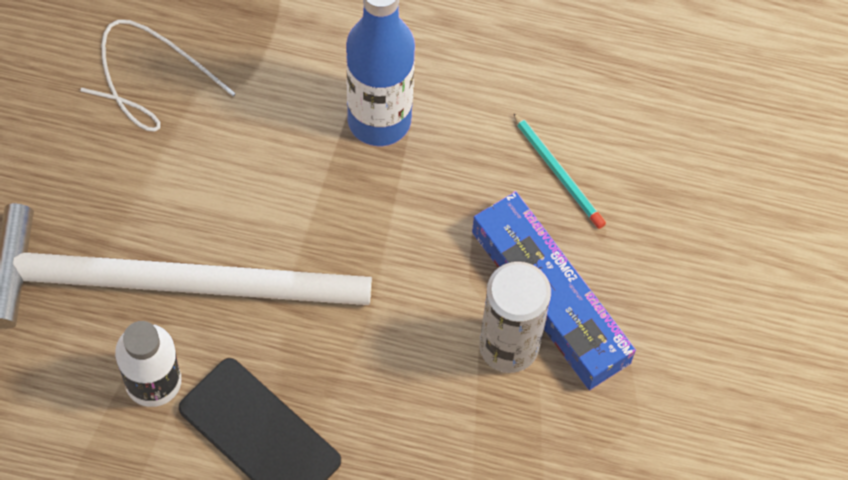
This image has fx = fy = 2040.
<question>Distance of the phone near (256, 427) from the lens?</question>
<answer>1.77 metres</answer>
<question>How much distance separates the camera from the surface at (562, 308)?</question>
<answer>1.79 metres</answer>
<question>Depth estimate for the can near (514, 317), please.</question>
<answer>1.68 metres</answer>
<question>In the actual world, the can near (514, 317) is how far from the phone near (256, 427)?</question>
<answer>0.26 metres</answer>
<question>I need to know: is the surface at (509, 352) over 3 metres from the camera?</question>
<answer>No</answer>
<question>What is the Euclidean distance between the surface at (275, 115) and the box near (570, 297)?</question>
<answer>0.33 metres</answer>
<question>How far is the surface at (259, 382) from the surface at (509, 352)?</question>
<answer>0.22 metres</answer>
<question>Estimate how far from the lens the box near (570, 297) is.</question>
<answer>1.79 metres</answer>
